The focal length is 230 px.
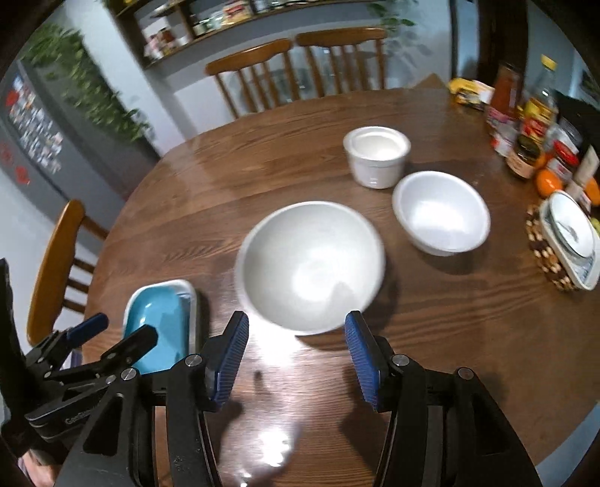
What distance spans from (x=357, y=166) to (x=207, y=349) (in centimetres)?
27.7

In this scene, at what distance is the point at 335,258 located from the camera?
0.264 m

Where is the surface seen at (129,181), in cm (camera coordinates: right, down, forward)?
(-95.1, -41.9, 99.9)

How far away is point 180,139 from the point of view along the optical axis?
114.9 cm

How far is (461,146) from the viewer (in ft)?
1.028

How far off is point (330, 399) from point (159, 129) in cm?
151.0

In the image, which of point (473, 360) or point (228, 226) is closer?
point (473, 360)

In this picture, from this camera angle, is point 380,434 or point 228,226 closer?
point 380,434

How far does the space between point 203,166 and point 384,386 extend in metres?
0.516

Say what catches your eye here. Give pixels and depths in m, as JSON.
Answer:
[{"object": "large white bowl", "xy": [311, 262], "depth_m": 0.270}]

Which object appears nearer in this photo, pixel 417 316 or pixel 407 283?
pixel 417 316

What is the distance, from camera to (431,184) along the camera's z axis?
24.6 cm

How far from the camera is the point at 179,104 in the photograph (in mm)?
1065

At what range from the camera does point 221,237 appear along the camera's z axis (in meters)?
0.332

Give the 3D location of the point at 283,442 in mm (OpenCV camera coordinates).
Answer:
(-15, 192, 181)

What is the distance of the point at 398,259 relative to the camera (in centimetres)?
25.1

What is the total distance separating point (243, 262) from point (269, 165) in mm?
232

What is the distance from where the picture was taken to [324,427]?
0.182 m
